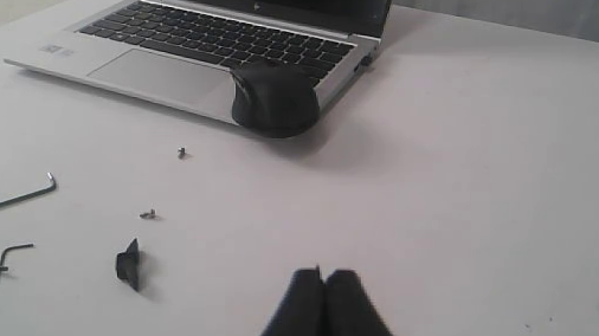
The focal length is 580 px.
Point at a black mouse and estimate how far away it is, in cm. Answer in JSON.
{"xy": [275, 101], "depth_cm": 44.0}
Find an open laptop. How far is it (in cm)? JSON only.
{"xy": [249, 5], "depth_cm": 64.8}
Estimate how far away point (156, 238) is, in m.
0.37
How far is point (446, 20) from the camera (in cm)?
70.8
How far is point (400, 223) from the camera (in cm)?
38.9
